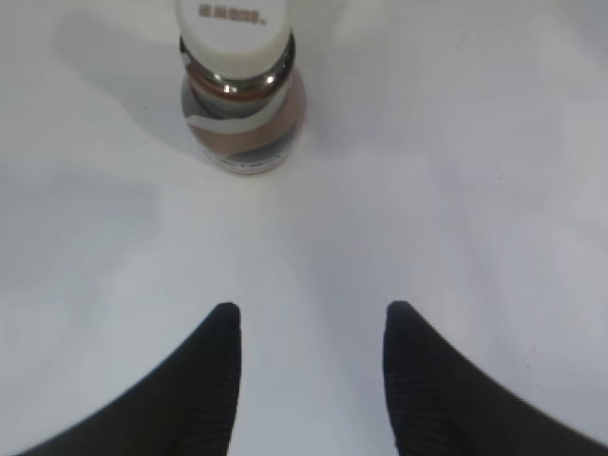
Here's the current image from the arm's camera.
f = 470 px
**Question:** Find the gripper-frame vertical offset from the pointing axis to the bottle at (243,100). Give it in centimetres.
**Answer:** up: 5.1

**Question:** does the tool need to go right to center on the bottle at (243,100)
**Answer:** no

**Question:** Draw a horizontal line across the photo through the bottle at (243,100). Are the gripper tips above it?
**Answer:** no

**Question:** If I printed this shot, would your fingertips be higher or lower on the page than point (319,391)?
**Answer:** higher

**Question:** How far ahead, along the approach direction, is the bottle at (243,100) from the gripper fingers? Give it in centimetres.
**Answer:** 6.3

